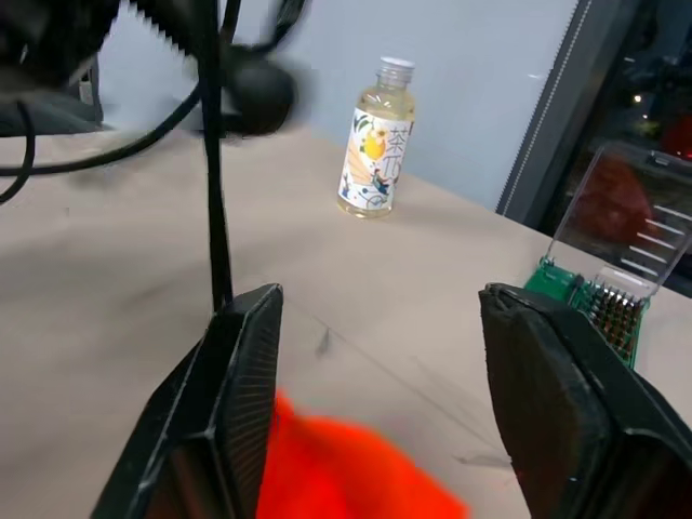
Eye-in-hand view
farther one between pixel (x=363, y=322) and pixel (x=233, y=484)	pixel (x=363, y=322)
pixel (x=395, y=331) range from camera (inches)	13.3
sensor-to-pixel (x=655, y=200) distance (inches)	14.9
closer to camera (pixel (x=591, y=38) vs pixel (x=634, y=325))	pixel (x=634, y=325)
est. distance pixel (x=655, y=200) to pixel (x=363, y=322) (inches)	11.2
